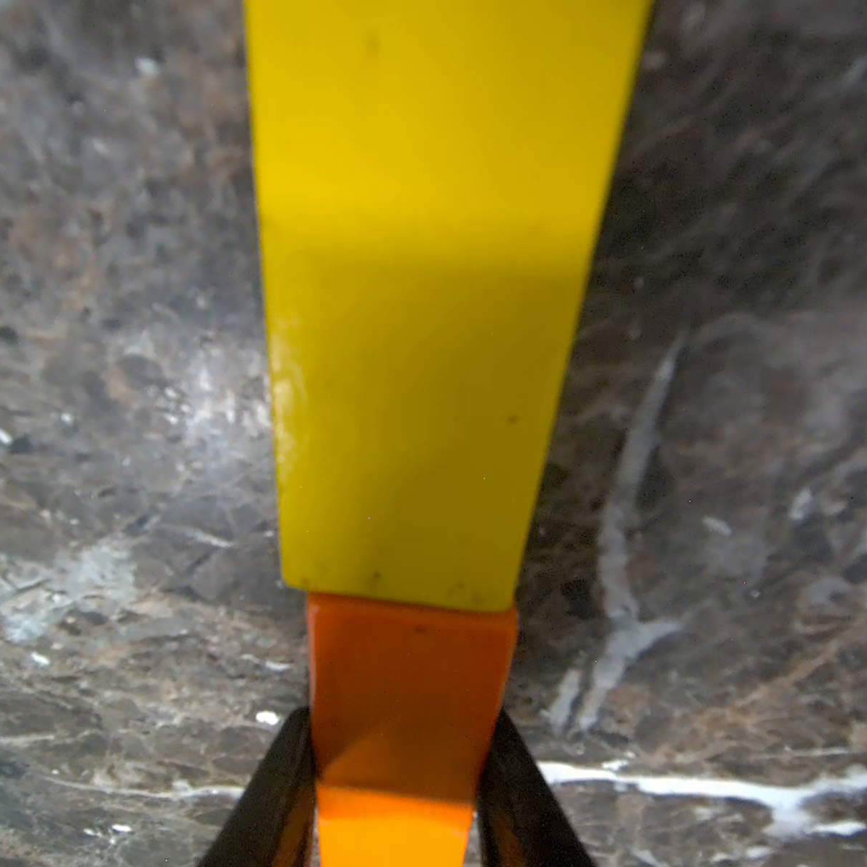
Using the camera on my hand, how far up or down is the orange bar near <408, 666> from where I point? 3.1 cm up
